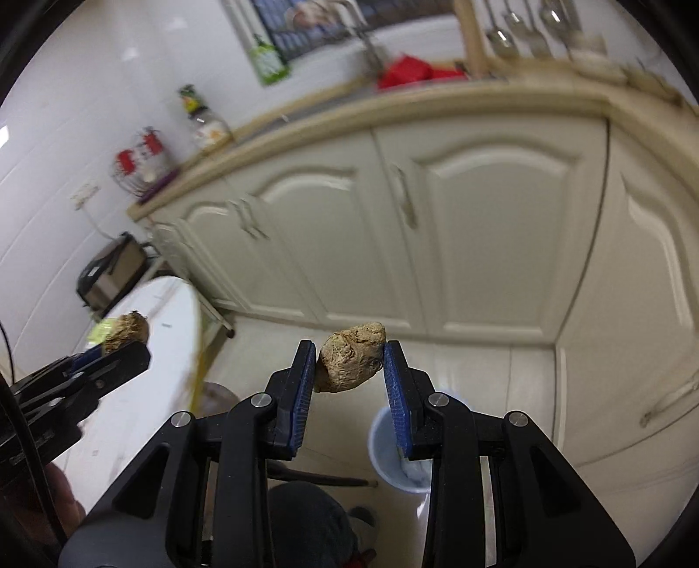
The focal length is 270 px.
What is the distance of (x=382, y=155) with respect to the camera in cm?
47.0

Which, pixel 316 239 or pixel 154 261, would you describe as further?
pixel 154 261

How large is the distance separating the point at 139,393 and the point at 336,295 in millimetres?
717

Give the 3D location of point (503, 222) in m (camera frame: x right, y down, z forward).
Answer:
(0.318, -0.122, 0.477)

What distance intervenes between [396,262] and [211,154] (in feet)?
3.520

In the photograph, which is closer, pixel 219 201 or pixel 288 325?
pixel 219 201

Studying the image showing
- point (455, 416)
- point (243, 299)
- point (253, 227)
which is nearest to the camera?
point (455, 416)

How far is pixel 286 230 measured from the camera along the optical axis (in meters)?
0.737

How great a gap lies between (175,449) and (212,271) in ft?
3.921

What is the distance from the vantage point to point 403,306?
0.823 m

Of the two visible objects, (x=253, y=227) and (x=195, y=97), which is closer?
(x=253, y=227)

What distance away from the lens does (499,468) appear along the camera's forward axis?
0.186 ft

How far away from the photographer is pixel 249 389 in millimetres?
1086

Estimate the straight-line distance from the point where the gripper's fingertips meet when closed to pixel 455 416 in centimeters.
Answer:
6.8

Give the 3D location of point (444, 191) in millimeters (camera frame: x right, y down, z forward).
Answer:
(188, -176, 482)

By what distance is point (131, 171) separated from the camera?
2.990 feet

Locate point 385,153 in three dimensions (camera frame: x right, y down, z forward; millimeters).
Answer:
(72, -241, 464)

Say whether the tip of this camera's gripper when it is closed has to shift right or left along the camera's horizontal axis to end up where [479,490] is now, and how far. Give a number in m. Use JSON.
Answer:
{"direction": "right", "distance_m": 0.029}

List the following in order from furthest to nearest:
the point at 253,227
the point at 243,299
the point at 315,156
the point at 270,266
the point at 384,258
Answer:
the point at 243,299
the point at 270,266
the point at 253,227
the point at 384,258
the point at 315,156

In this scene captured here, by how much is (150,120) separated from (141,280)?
0.906 meters

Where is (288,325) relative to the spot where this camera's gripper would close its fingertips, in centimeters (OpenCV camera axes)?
(-28.4, 17.4, 114.7)

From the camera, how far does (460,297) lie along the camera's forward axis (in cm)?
69.8

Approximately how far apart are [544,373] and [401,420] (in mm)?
960

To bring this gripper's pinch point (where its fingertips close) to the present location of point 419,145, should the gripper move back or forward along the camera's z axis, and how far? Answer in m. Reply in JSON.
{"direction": "forward", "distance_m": 0.296}

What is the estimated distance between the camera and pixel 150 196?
1.014m

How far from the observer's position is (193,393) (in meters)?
0.220

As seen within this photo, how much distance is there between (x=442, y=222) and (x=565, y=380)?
0.617 metres
